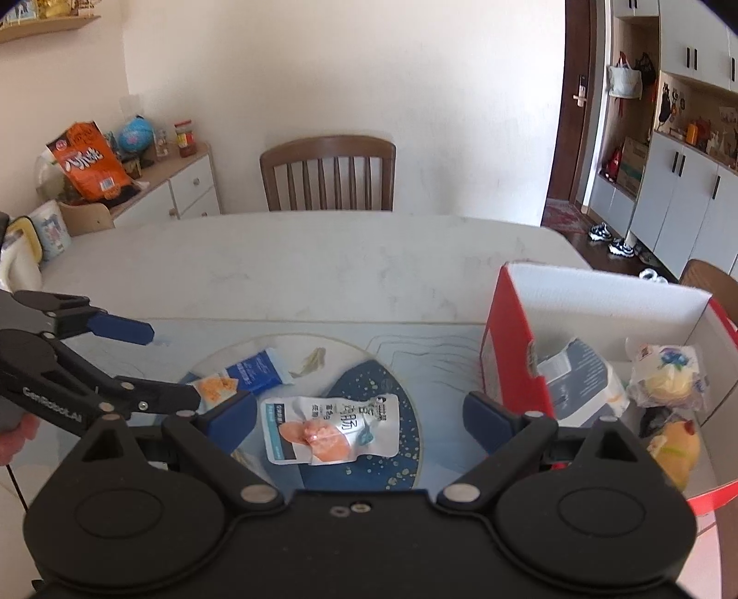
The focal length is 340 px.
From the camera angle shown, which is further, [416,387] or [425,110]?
[425,110]

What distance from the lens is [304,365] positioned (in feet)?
1.094

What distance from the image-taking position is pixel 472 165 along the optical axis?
1123 mm

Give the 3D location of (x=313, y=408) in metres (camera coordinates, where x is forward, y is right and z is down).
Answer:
(0.284, -0.042, 0.081)

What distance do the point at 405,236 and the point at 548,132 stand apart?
93.8cm

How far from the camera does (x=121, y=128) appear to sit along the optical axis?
36.87 inches

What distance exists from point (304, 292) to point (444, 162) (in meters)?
0.949

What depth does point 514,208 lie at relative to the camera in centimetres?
121.1

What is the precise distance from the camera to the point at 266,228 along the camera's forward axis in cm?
56.9

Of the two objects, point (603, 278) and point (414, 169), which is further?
point (414, 169)

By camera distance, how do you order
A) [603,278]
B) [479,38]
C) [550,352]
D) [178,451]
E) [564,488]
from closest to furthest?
1. [564,488]
2. [178,451]
3. [603,278]
4. [550,352]
5. [479,38]

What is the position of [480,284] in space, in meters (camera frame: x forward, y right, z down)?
(0.431, 0.155, -0.038)

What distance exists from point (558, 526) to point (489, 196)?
1.331m

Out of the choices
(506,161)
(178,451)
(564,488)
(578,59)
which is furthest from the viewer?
(578,59)

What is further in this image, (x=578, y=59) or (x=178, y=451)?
(x=578, y=59)

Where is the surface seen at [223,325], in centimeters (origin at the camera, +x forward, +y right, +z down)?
(38.1, -16.4, 1.3)

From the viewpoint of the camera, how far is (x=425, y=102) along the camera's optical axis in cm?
99.1

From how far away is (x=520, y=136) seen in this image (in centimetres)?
102.2

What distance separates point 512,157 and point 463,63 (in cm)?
38.9

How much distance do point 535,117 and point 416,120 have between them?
0.442m

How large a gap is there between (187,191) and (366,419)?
3.523 feet

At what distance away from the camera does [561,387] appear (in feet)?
0.782

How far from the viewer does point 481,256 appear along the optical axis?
48.6cm
